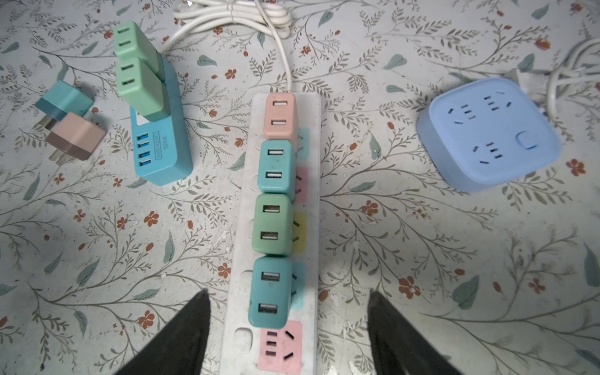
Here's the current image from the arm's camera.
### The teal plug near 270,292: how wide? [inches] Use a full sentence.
A gripper closing on the teal plug near 270,292 needs an opening of about 1.1 inches.

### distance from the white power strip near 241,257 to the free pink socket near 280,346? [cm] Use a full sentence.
The white power strip near 241,257 and the free pink socket near 280,346 sit about 7.3 centimetres from each other.

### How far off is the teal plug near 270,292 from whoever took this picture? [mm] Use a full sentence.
The range from the camera to the teal plug near 270,292 is 140 millimetres.

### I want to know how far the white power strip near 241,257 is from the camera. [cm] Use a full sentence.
The white power strip near 241,257 lies at roughly 19.1 centimetres from the camera.

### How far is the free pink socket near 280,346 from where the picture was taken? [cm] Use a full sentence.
The range from the camera to the free pink socket near 280,346 is 16.8 centimetres.

